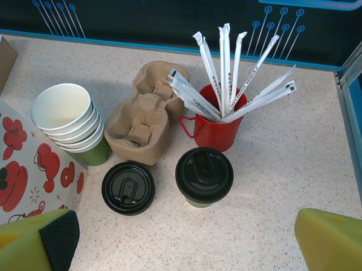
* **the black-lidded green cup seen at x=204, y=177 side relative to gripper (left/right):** right
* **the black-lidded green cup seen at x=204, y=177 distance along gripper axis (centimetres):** 19.9
